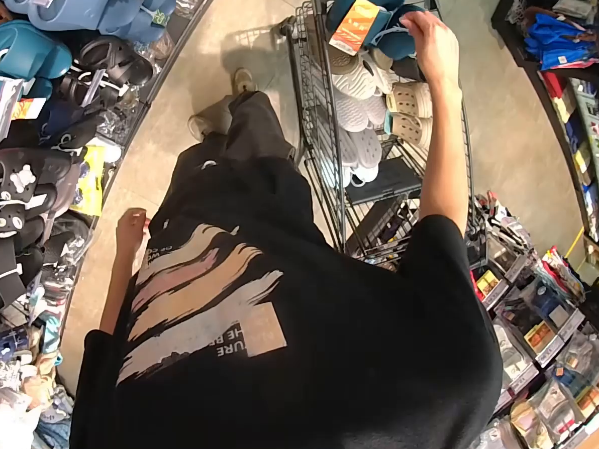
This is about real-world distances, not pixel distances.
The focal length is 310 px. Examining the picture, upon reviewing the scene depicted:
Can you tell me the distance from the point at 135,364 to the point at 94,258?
1.576 meters

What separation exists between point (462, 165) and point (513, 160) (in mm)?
2046

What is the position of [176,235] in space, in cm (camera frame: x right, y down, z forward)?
(-16.5, 1.7, 39.3)

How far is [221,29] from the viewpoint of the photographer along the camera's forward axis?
1156 millimetres

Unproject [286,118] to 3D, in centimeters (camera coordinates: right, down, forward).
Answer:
(-5.8, -51.5, 144.3)

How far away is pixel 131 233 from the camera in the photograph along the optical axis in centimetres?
60.3

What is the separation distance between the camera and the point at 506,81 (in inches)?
63.74

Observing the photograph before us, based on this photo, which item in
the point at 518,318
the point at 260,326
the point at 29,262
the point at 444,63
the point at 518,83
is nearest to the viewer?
the point at 260,326

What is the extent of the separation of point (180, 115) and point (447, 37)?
1256 millimetres

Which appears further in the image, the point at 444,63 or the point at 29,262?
the point at 29,262

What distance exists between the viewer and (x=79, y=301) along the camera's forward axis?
163.2cm

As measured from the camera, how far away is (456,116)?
0.409 meters

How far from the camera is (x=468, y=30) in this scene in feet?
4.482

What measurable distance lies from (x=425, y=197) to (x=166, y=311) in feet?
1.264

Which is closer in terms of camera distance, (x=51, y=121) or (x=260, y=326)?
(x=260, y=326)

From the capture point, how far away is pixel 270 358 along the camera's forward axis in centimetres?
23.3

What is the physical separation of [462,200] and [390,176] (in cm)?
58.1

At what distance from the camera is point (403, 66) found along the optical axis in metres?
0.792

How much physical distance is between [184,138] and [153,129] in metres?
0.159

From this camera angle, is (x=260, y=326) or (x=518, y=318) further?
(x=518, y=318)

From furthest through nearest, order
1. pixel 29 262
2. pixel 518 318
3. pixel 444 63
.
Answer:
1. pixel 518 318
2. pixel 29 262
3. pixel 444 63

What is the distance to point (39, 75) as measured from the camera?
0.430 meters

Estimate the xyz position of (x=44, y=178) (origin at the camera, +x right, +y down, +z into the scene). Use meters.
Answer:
(-0.572, -0.092, 0.516)
